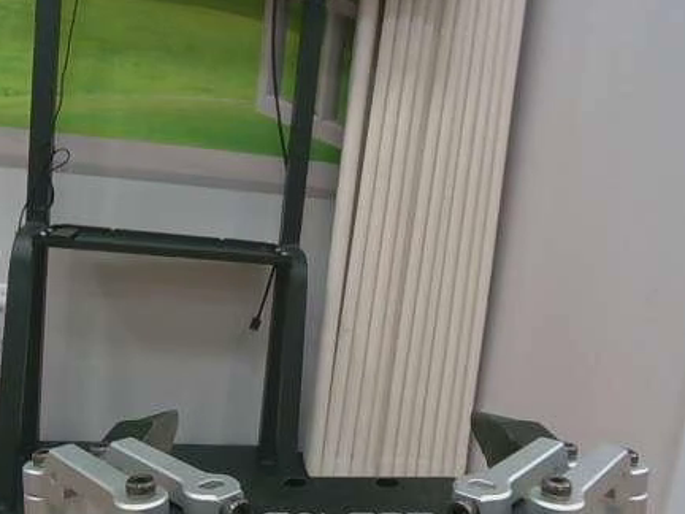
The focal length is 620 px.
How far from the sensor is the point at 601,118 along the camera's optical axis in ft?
3.80

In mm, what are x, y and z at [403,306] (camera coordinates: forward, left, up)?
(1392, -132, -113)

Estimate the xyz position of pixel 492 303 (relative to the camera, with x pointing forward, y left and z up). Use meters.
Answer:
(1.462, -0.342, -0.110)

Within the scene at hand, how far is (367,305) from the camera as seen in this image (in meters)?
1.37

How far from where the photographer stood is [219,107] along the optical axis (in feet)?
4.53

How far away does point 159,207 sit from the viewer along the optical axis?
1383 millimetres

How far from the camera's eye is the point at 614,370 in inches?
42.14

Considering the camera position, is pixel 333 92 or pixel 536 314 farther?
pixel 333 92

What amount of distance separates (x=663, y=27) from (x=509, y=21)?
38.0 cm

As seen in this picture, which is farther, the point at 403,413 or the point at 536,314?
the point at 403,413

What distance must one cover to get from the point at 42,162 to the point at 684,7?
1139 mm

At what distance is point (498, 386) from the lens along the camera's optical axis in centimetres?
141.4

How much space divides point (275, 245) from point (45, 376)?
62.0 centimetres

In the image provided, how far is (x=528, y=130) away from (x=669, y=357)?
0.60 meters

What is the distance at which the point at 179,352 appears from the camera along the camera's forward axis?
4.724 feet

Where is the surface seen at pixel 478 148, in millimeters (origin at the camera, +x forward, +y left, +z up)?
(1379, -290, 234)

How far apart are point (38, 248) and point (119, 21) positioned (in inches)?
20.27

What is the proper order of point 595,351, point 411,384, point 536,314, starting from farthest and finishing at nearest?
point 411,384
point 536,314
point 595,351

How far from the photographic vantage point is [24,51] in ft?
4.17

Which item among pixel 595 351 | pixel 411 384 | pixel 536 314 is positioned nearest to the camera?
pixel 595 351

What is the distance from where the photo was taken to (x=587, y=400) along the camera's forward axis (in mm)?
1124

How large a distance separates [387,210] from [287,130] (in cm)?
29.9
